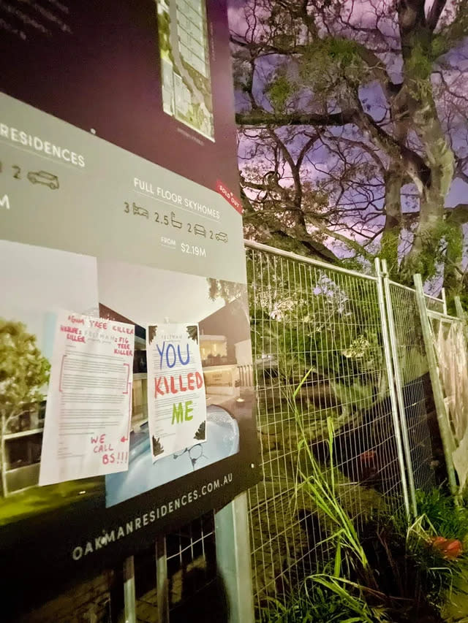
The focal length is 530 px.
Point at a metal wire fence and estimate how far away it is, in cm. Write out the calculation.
Position in the image: (329, 383)
Opposite edges: (183, 620), (396, 284)
Apparent size = √((396 − 183)² + (620 − 284)²) = 398 px
True size ≈ 248.0 cm
Depth = focal length × true size ÷ apparent size = 530 × 248.0 ÷ 398 = 330.3 cm
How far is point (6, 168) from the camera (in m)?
1.575
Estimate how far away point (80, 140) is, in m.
1.747
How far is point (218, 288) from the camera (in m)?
2.245
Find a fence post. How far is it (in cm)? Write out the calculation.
Position in the image: (390, 383)
Opposite edges: (377, 258), (408, 516)
Apparent size = √((408 − 377)² + (516 − 258)²) = 260 px
True size ≈ 198.4 cm
Depth = focal length × true size ÷ apparent size = 530 × 198.4 ÷ 260 = 404.4 cm
